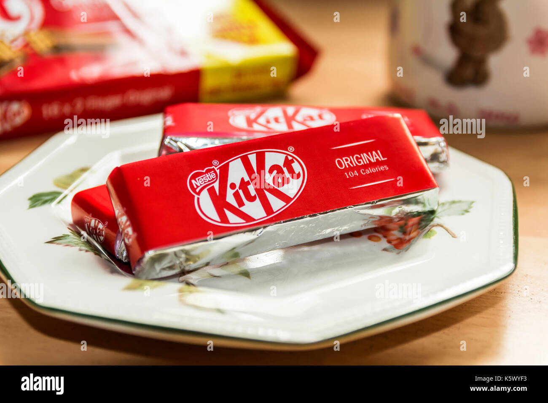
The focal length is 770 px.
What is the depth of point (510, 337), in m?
0.208
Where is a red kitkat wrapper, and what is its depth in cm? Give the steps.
Location: (268, 194)
Opposite edges: (118, 222), (425, 162)
Size in the image = √((425 - 118)² + (222 - 162)²) = 313 px
Real size ≈ 8.8 cm
Distance = focal length × real size / size in the image = 770 × 8.8 / 313 = 21.6 cm
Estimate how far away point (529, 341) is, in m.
0.207
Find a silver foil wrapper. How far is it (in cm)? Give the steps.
Location: (287, 234)
Opposite edges: (133, 269), (436, 201)
Size in the image = √((436 - 133)² + (269 - 201)²) = 311 px
Real size ≈ 8.6 cm
Distance = focal length × real size / size in the image = 770 × 8.6 / 311 = 21.3 cm
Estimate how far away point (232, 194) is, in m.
0.213
